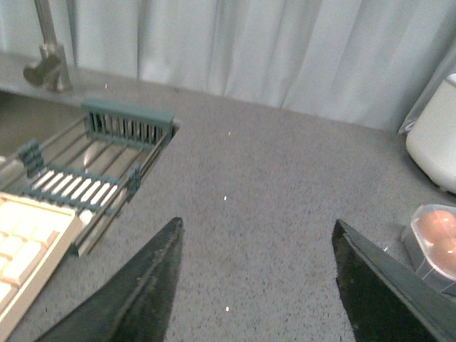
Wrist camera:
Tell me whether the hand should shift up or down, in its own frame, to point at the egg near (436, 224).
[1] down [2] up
1
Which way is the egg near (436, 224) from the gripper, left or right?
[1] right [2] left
1
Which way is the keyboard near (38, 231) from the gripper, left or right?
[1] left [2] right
1
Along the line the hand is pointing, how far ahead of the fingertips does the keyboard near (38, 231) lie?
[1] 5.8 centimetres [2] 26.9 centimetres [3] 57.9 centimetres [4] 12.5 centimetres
4
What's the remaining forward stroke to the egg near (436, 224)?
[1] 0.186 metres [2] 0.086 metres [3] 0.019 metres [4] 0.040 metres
1
